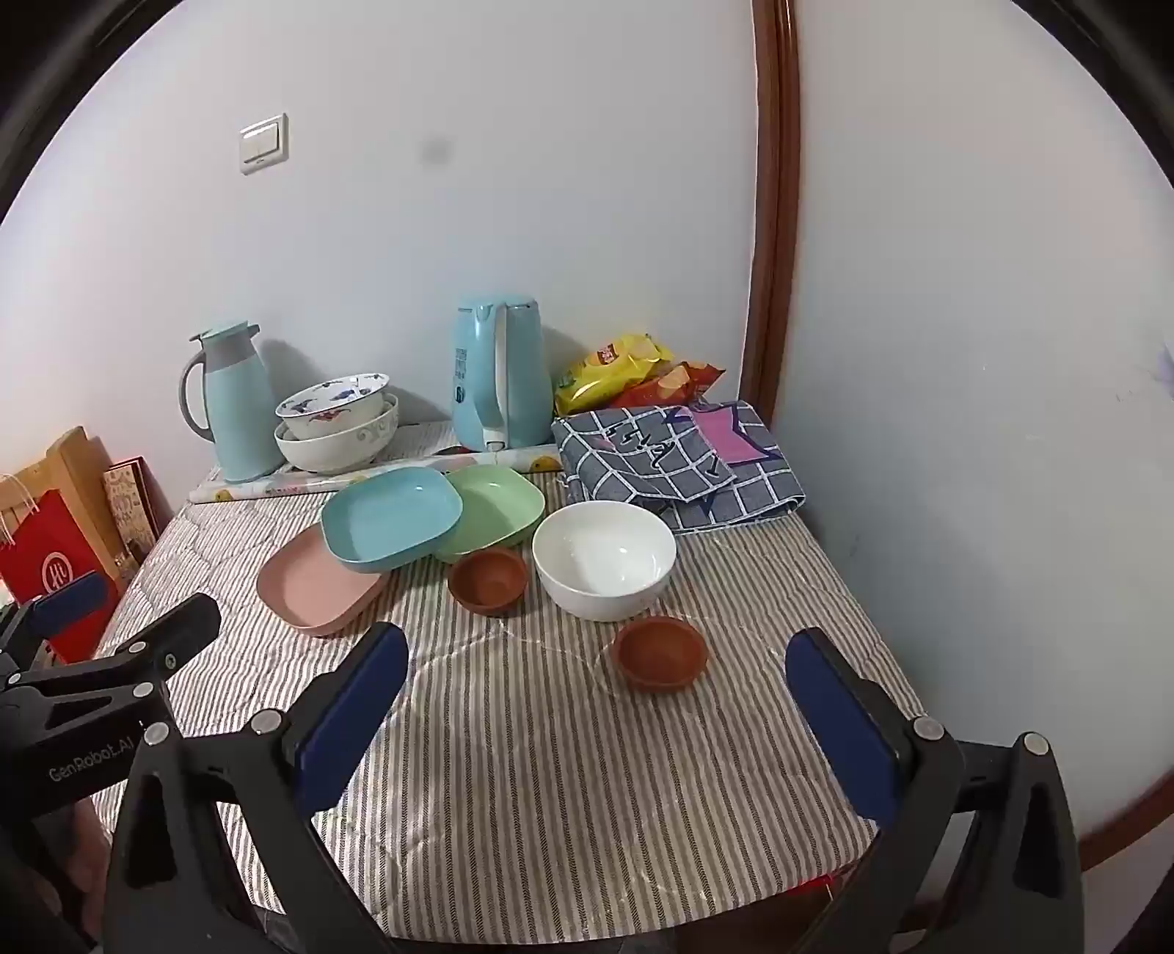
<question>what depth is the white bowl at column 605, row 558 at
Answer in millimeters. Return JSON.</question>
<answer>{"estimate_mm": 424}</answer>
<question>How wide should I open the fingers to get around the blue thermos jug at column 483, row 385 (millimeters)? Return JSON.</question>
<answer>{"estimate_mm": 127}</answer>
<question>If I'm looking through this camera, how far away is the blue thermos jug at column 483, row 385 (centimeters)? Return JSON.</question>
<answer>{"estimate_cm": 49.3}</answer>
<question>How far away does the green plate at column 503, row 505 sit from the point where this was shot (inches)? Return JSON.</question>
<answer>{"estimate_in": 20.5}</answer>
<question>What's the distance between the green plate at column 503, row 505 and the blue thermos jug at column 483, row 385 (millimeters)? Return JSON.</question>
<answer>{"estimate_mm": 140}</answer>
